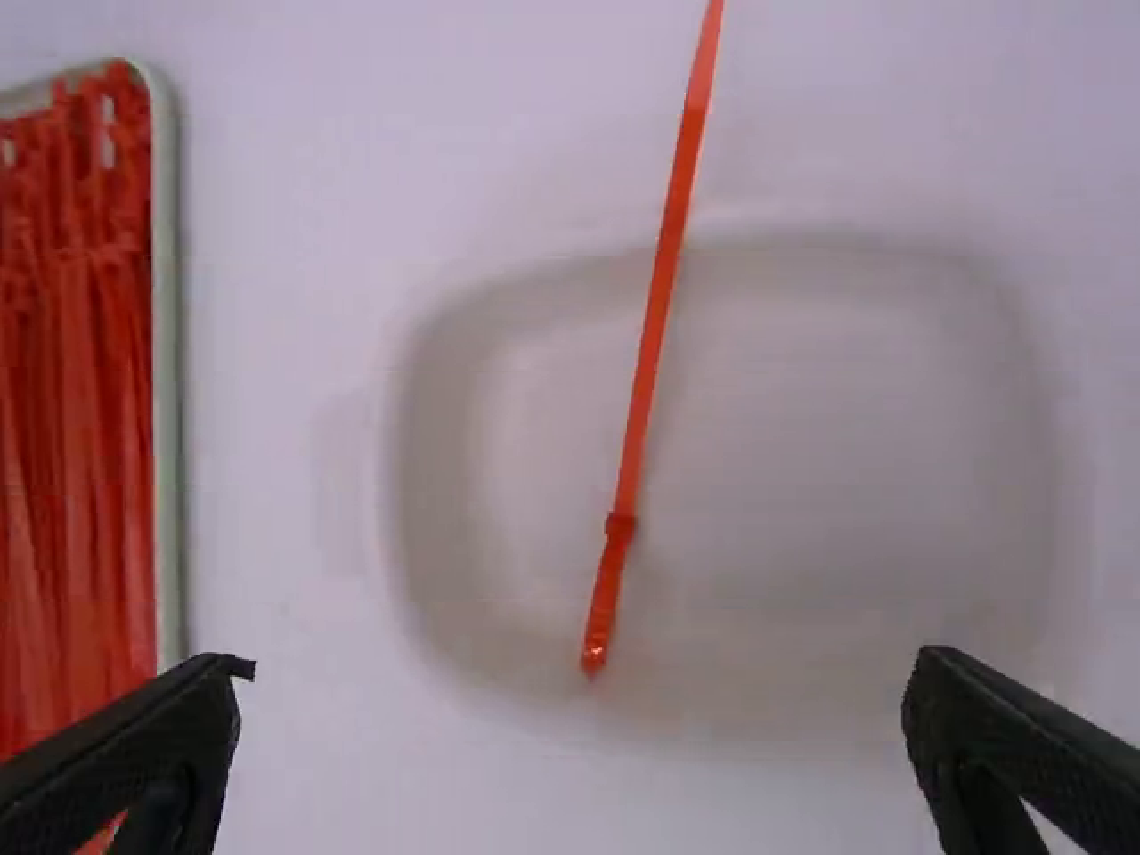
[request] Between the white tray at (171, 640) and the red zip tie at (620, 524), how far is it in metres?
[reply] They're about 0.198 meters apart.
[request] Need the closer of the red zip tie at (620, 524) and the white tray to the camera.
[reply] Should be the red zip tie.
